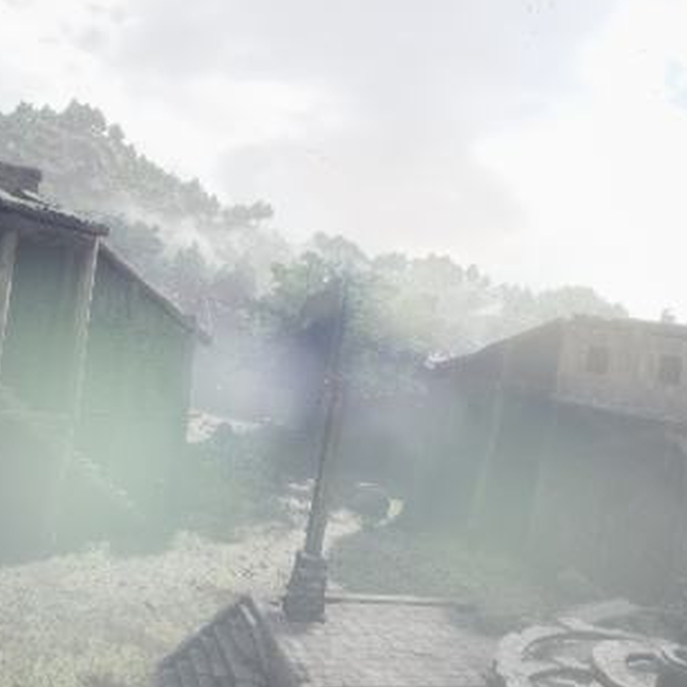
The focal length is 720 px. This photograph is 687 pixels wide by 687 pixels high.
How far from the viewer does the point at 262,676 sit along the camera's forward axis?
42.4ft

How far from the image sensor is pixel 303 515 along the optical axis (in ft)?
88.4

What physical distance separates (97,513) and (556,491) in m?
16.6

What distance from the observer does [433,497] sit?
110 feet

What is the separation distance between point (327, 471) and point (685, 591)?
999 cm

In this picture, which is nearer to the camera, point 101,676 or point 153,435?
point 101,676

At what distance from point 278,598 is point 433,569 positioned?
36.4 feet

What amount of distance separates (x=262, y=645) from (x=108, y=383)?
41.2 ft

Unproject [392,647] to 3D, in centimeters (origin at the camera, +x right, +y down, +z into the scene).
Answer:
(93, 583, 1374)

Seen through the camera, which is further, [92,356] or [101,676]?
[92,356]

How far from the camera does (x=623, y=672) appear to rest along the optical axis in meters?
11.6

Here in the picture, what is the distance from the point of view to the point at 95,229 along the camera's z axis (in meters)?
19.4

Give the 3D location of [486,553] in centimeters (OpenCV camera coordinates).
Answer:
(521, 770, 2621)

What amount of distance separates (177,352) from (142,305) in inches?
85.5

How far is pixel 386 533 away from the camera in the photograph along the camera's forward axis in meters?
27.9

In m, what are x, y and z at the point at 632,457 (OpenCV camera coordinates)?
(10.68, 4.25, 26.60)

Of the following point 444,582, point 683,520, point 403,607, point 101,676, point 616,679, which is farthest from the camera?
point 683,520

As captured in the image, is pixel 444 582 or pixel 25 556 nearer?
pixel 25 556

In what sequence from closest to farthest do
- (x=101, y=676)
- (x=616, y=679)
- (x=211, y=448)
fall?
(x=616, y=679) < (x=101, y=676) < (x=211, y=448)

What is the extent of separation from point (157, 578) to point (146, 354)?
25.9ft

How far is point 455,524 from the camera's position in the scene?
1247 inches

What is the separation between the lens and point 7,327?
21.1 meters

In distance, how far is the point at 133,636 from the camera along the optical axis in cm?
1578
